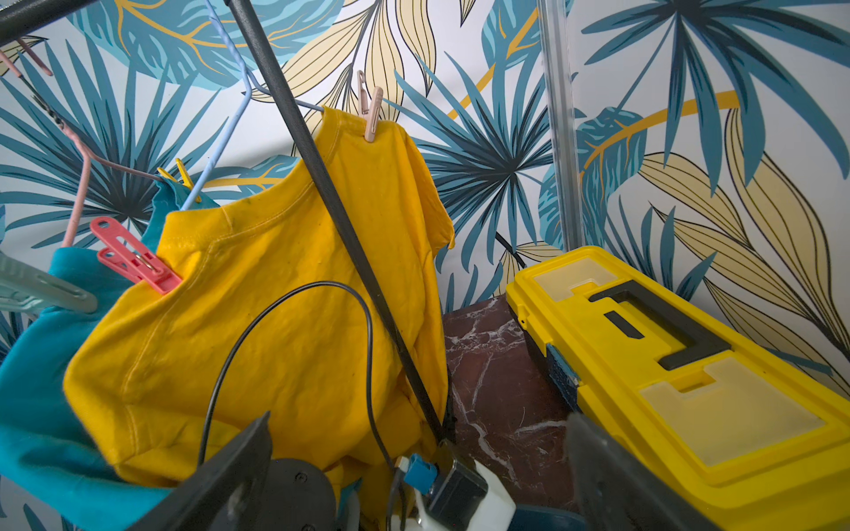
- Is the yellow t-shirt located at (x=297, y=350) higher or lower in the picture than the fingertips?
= higher
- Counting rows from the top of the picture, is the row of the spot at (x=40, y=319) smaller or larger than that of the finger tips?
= smaller
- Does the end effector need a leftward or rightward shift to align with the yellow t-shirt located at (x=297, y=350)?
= left
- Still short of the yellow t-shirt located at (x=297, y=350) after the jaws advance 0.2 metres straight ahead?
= nope
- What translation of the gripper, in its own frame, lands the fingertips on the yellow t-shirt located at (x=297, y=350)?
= 0.106 metres to the left / 0.091 metres down / 0.136 metres forward
